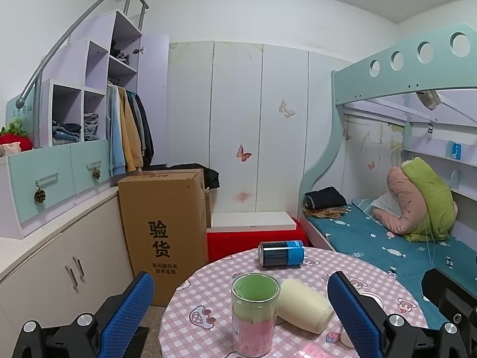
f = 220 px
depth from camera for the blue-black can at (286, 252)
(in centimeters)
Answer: 54.9 cm
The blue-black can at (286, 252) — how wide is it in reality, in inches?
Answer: 2.5 in
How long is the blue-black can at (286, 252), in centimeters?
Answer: 11.9 cm
